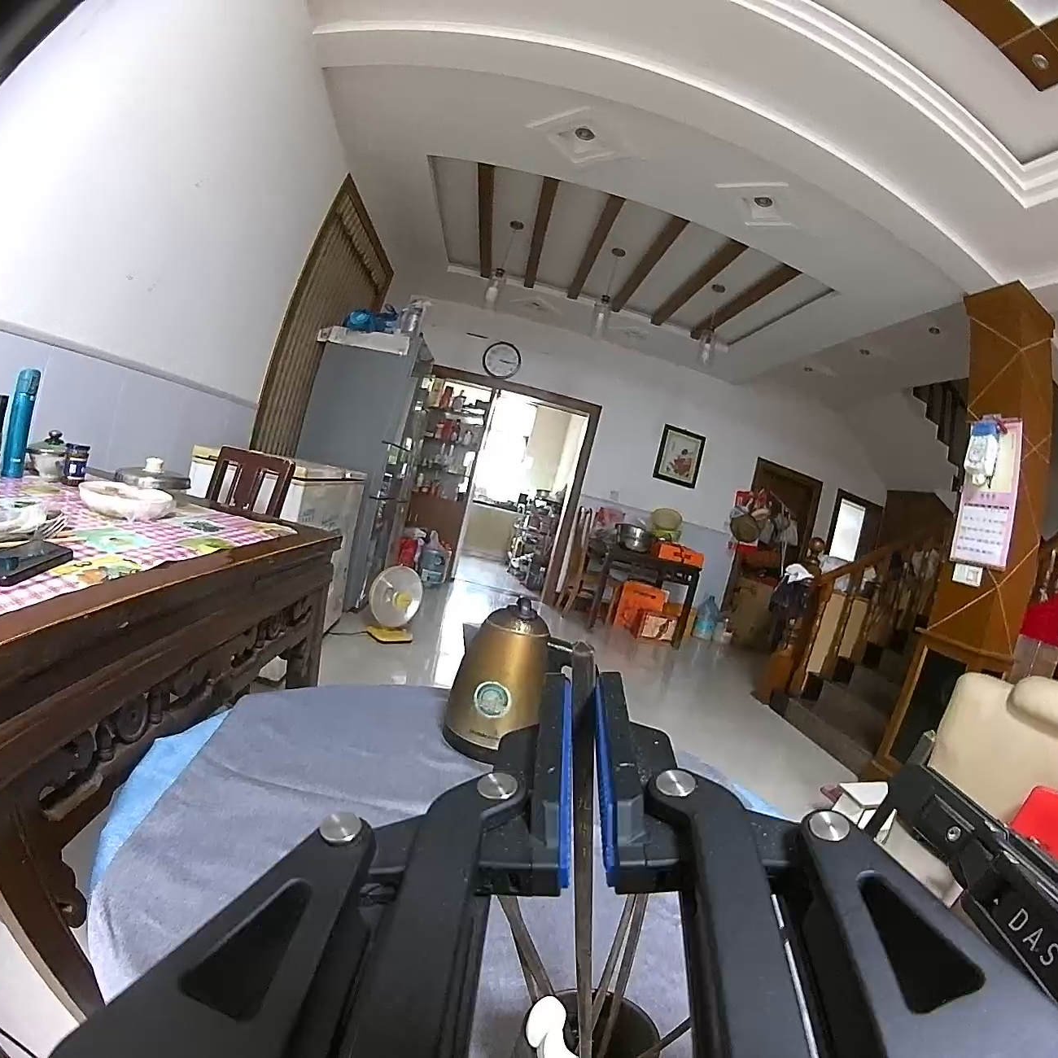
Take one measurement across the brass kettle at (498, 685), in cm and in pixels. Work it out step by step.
Actual size ≈ 23.2 cm
Edges: (482, 761), (516, 602)
Apparent size = √((516 − 482)² + (761 − 602)²) = 163 px
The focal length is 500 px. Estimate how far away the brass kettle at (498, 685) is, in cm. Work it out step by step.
Depth = focal length × actual size ÷ apparent size = 500 × 23.2 ÷ 163 = 71.2 cm
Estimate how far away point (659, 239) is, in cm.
268.8
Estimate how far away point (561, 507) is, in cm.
498.9
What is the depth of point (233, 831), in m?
0.35
